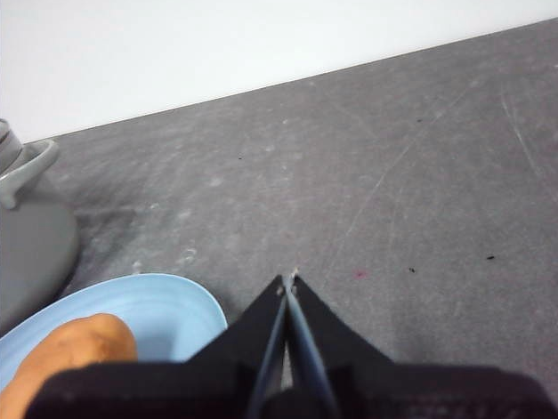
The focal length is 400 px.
Has the plate @ (165, 310) got more than 20 centimeters of space between it and the camera? Return JSON.
=> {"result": true}
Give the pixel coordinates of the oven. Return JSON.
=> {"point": null}
